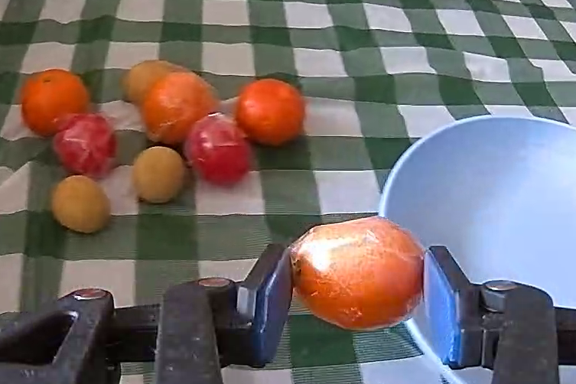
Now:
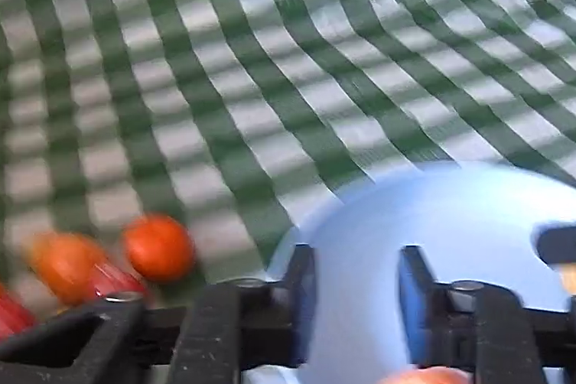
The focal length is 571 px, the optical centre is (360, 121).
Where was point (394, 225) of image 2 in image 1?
[507, 161]
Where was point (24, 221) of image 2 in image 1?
[131, 48]
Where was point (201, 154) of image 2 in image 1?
[327, 38]
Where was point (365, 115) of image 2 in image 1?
[494, 53]
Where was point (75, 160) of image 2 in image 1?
[196, 5]
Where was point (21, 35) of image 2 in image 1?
out of view
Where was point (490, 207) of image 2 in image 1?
out of view
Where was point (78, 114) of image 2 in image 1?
out of view
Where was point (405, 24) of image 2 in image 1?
out of view
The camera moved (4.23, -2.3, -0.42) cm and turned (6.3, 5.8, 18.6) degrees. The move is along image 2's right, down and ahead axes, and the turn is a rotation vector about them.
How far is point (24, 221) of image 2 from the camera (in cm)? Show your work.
Same point in image 1: (131, 48)
Lens distortion: too large to triangulate
Estimated depth ≈ 32.9 cm
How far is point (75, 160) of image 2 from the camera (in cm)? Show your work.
Same point in image 1: (196, 5)
Lens distortion: too large to triangulate
Estimated depth ≈ 38.8 cm
